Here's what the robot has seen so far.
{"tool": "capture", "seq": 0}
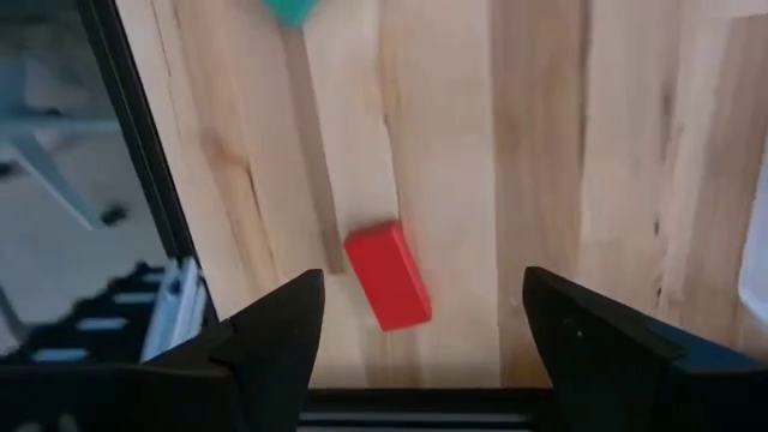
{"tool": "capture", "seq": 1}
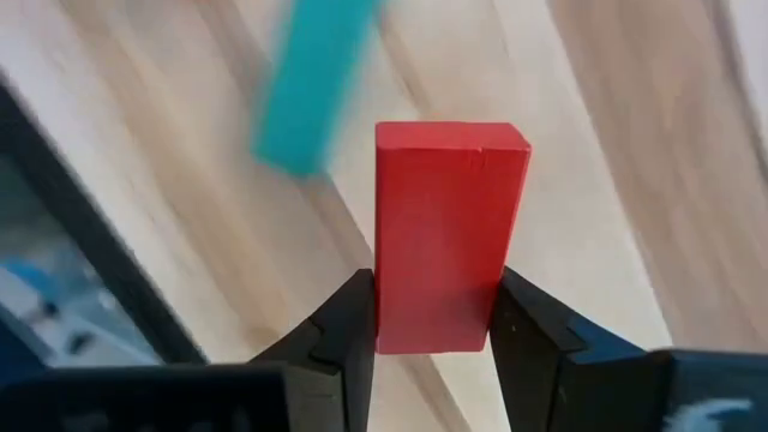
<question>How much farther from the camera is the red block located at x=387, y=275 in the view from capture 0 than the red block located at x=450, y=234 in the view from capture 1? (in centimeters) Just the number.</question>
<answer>13.2</answer>
